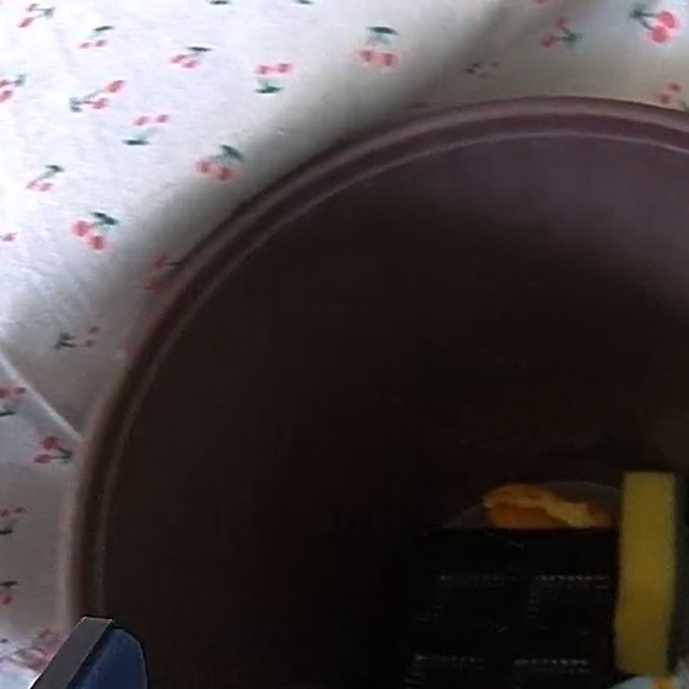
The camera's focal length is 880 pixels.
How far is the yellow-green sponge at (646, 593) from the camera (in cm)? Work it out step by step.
Physical size: about 9.9 cm
Endpoints: (643, 674), (651, 471)
Size in pixels = sqrt((651 - 643)^2 + (674 - 471)^2) = 203 px
Depth = focal length * physical size / size in pixels = 880 * 9.9 / 203 = 42.9 cm
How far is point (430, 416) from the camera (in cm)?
38.2
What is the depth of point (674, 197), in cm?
27.2
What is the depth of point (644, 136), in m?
0.259
